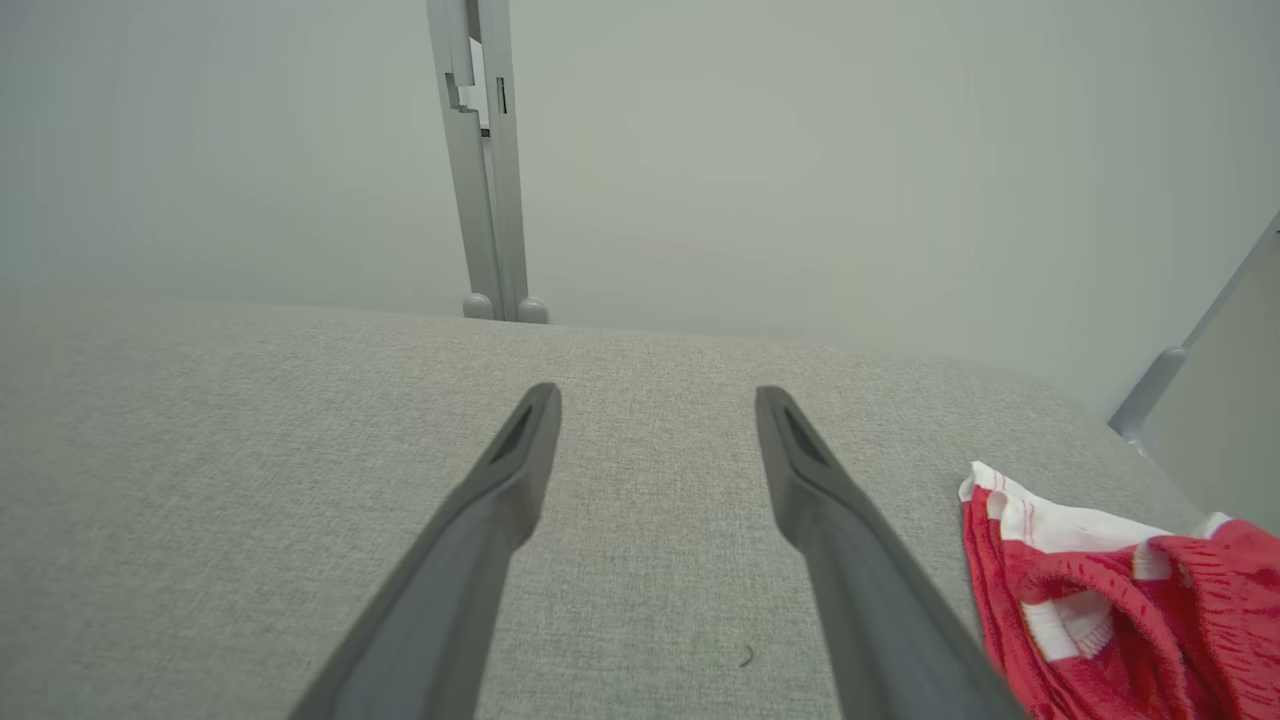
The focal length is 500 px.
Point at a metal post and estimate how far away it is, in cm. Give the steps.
Pixel: (486, 159)
Opposite edges: (450, 165), (518, 157)
Apparent span = sqrt((518 - 450)^2 + (165 - 157)^2) = 68 px
Actual span ≈ 8.0 cm
Distance = focal length * actual span / apparent span = 500 * 8.0 / 68 = 58.8 cm
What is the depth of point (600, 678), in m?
0.166
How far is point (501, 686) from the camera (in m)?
0.161
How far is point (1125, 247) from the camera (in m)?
0.587
